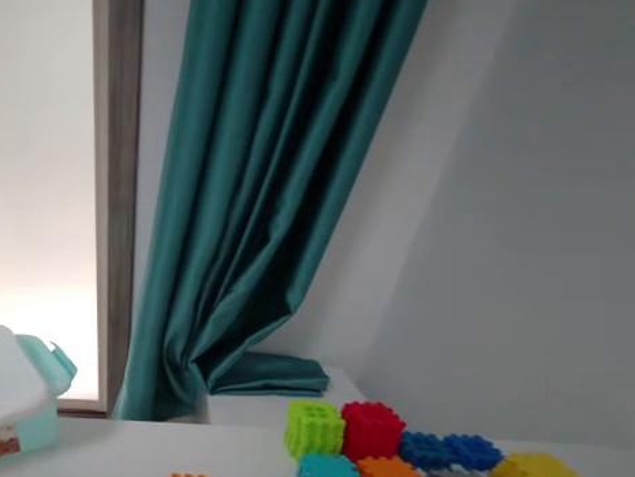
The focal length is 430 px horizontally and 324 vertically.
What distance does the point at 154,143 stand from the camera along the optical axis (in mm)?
942

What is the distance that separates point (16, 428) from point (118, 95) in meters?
0.857

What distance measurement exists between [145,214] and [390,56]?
0.562m

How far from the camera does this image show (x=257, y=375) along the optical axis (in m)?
1.160

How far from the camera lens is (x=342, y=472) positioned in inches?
16.77

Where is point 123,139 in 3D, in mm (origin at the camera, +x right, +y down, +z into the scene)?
(-400, -289, 905)

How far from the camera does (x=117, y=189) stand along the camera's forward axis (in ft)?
3.073

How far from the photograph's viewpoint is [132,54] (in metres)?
0.865

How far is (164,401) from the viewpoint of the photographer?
1066 mm

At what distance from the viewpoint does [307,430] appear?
46.4 centimetres

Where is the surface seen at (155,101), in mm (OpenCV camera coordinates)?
(-326, -376, 915)

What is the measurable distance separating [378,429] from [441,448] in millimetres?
102

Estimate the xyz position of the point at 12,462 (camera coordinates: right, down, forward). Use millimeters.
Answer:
(-309, 317, 334)

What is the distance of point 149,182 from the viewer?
95.3 cm

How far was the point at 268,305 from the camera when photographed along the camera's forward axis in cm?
106.6

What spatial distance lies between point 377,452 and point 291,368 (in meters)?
0.737
